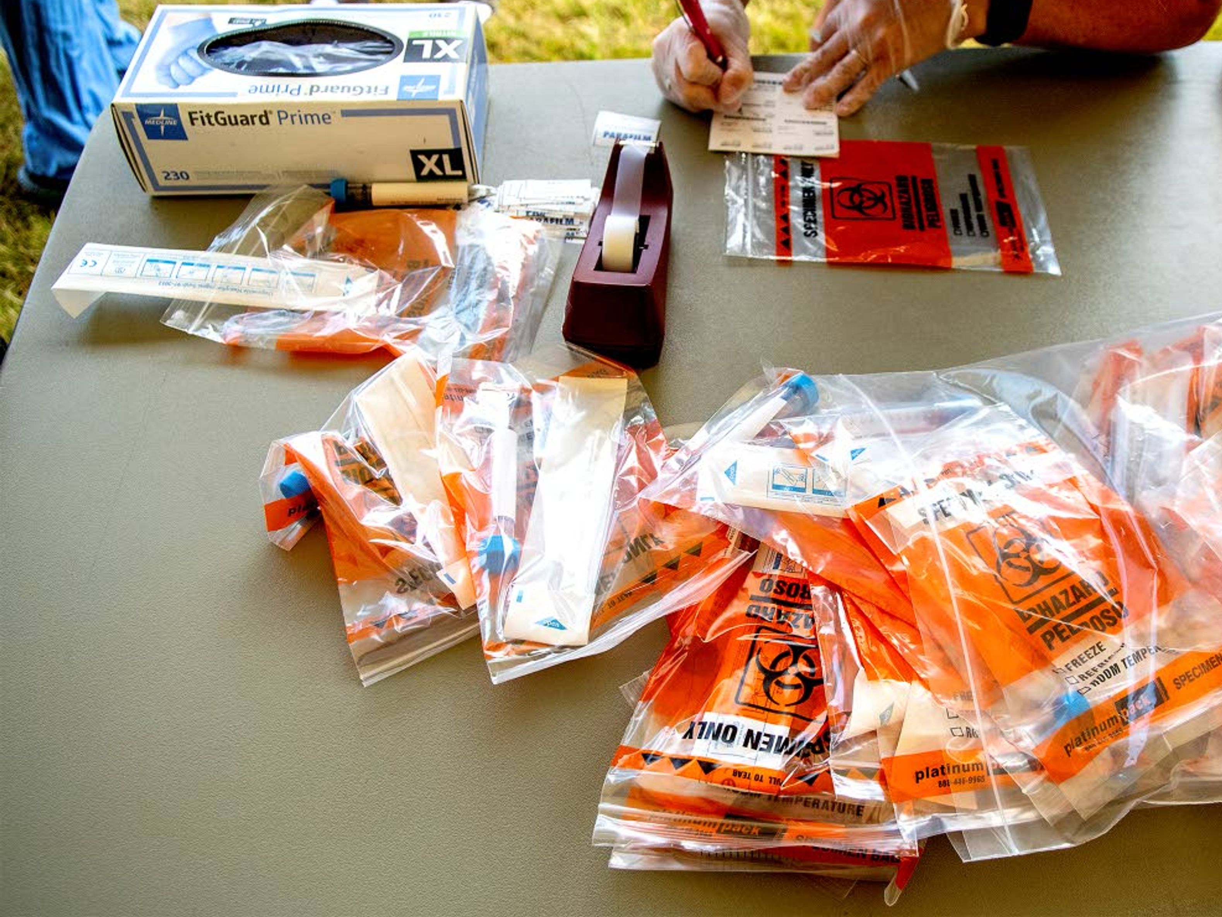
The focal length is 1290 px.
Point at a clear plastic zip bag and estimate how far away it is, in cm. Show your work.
Location: (403, 287)
Endpoints: (174, 302), (548, 281)
Size in the image = sqrt((548 - 174)**2 + (302 - 281)**2) = 375 px
True size ~ 23.5 cm
Distance from the camera = focal length * true size / size in the image = 1290 * 23.5 / 375 = 80.8 cm
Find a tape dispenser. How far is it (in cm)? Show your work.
Location: (624, 262)
Endpoints: (610, 357), (642, 143)
Size in the image = sqrt((642 - 610)**2 + (357 - 143)**2) = 216 px
True size ~ 12.7 cm
Distance from the camera = focal length * true size / size in the image = 1290 * 12.7 / 216 = 75.8 cm
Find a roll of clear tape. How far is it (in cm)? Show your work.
Location: (624, 210)
Endpoints: (615, 271), (636, 143)
Size in the image = sqrt((636 - 615)**2 + (271 - 143)**2) = 130 px
True size ~ 7.6 cm
Distance from the camera = focal length * true size / size in the image = 1290 * 7.6 / 130 = 75.4 cm
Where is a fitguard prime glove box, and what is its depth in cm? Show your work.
Location: (303, 97)
Endpoints: (113, 106), (485, 85)
Size in the image = sqrt((485 - 113)**2 + (106 - 85)**2) = 373 px
True size ~ 23.7 cm
Distance from the camera = focal length * true size / size in the image = 1290 * 23.7 / 373 = 82.0 cm
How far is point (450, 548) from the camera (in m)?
0.678
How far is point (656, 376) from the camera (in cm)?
77.3
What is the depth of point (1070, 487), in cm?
67.2
